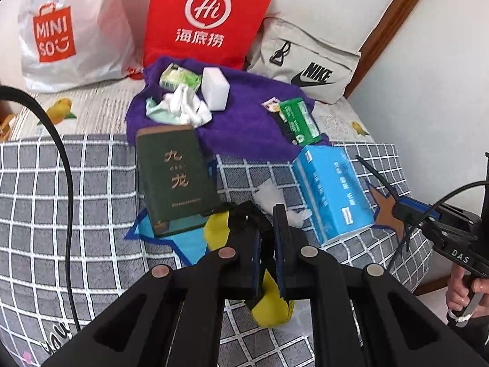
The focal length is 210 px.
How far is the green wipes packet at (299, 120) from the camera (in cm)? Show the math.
Real size ≈ 5.1 cm
Edges: (289, 126), (311, 115)
Apparent size = √((311 − 289)² + (126 − 115)²) = 25 px
Distance = focal length × real size ÷ apparent size = 210 × 5.1 ÷ 25 = 42.8 cm
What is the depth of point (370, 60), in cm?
69.6
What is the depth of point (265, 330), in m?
0.20
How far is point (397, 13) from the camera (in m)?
0.53
